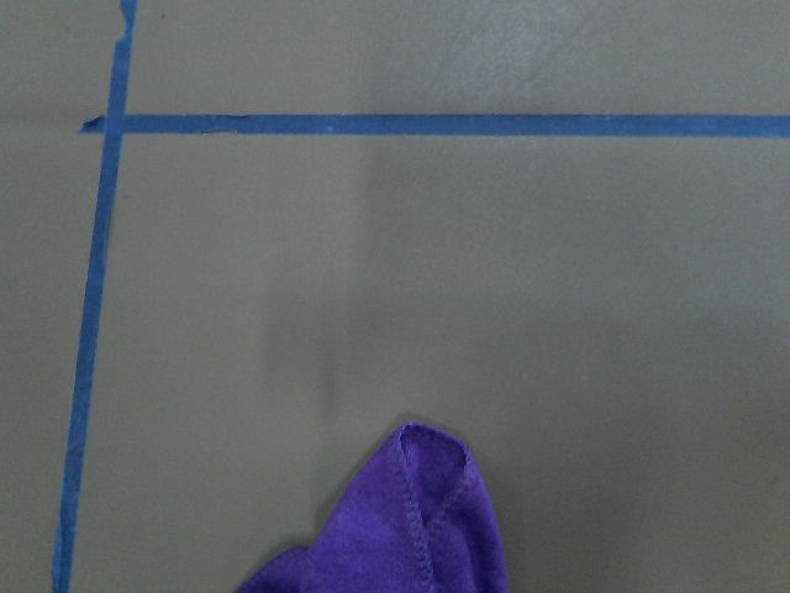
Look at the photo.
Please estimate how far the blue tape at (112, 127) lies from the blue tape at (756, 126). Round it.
approximately 12 in
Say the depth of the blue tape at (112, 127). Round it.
approximately 12 in
